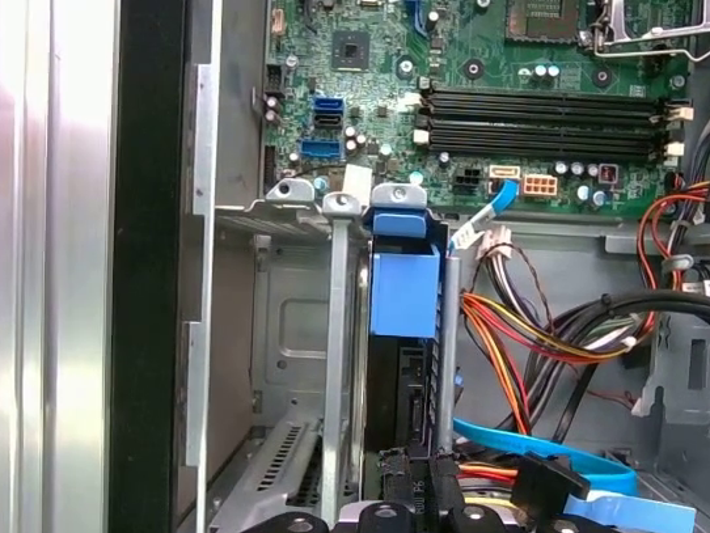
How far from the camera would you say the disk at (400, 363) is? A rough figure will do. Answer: Approximately 17 centimetres.
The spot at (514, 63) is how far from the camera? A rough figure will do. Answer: Approximately 30 centimetres.
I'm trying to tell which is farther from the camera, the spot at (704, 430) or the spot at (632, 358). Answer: The spot at (632, 358).
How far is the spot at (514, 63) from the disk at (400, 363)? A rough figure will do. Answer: Approximately 22 centimetres.
